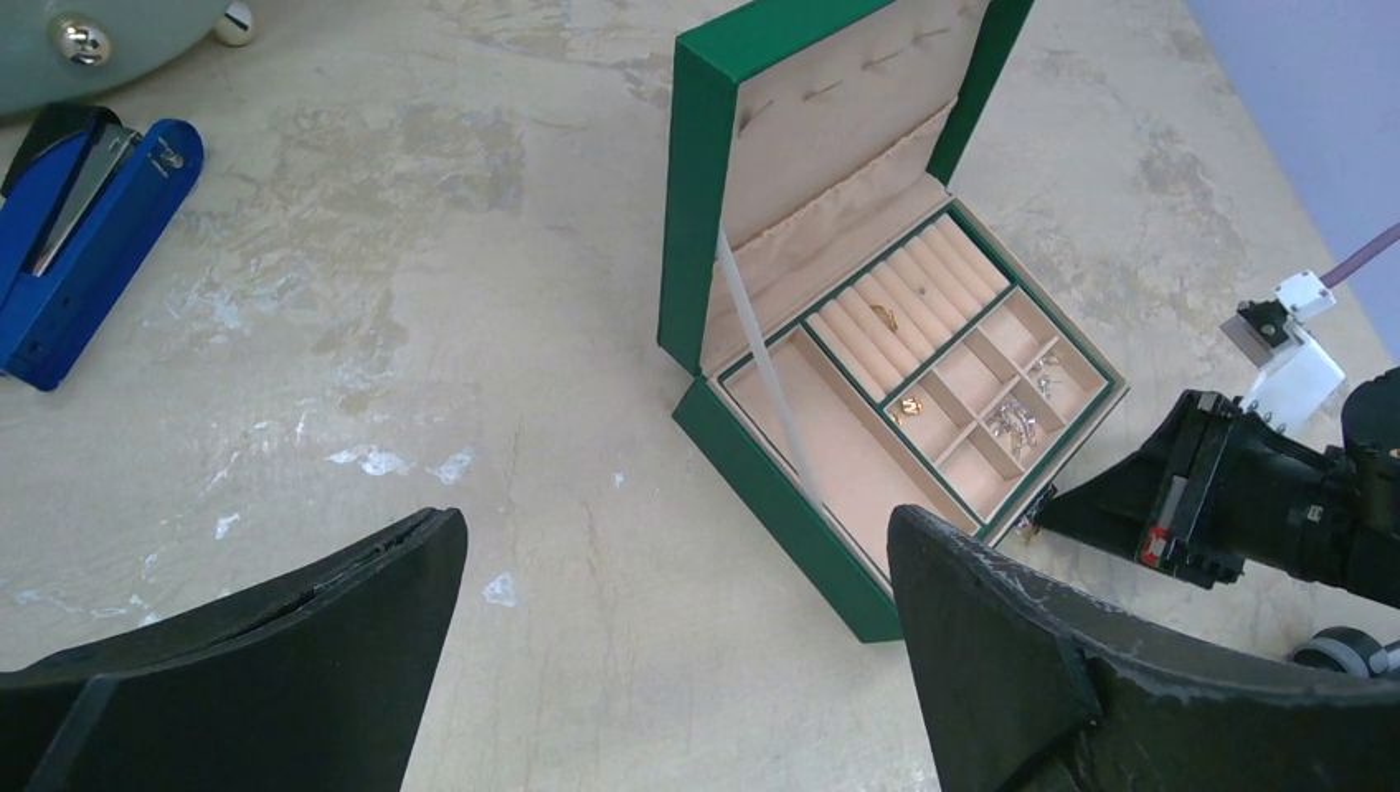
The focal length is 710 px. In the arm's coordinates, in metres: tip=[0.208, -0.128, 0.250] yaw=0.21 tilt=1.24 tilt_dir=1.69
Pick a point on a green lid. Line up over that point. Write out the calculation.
Green lid: at (819, 75)
Where the gripper would land: (575, 629)
Gap right in the image ≈ 0.069 m
Gap up in the image ≈ 0.203 m
Image right, in the arm's axes = (cos(yaw), sin(yaw)) = (cos(0.21), sin(0.21)) = (0.978, 0.208)
Image up, in the arm's axes = (-sin(yaw), cos(yaw)) = (-0.208, 0.978)
Move = gap right * image right + gap up * image up = 0.069 * (0.978, 0.208) + 0.203 * (-0.208, 0.978) = (0.025, 0.213) m
New position = tip + move = (0.208, -0.128) + (0.025, 0.213) = (0.233, 0.085) m
Distance to move = sqrt(0.025^2 + 0.213^2) = 0.214 m
Lined up to begin with (within 0.02 m)? 0.214 >= 0.02, so no
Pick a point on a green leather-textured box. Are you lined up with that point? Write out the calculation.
Green leather-textured box: at (920, 391)
Where the gripper would land: (575, 629)
Gap right in the image ≈ 0.188 m
Gap up in the image ≈ 0.135 m
Image right, in the arm's axes = (cos(yaw), sin(yaw)) = (cos(0.21), sin(0.21)) = (0.978, 0.208)
Image up, in the arm's axes = (-sin(yaw), cos(yaw)) = (-0.208, 0.978)
Move = gap right * image right + gap up * image up = 0.188 * (0.978, 0.208) + 0.135 * (-0.208, 0.978) = (0.156, 0.171) m
New position = tip + move = (0.208, -0.128) + (0.156, 0.171) = (0.364, 0.043) m
Distance to move = sqrt(0.156^2 + 0.171^2) = 0.231 m
Lined up (within 0.02 m)? 0.231 >= 0.02, so no
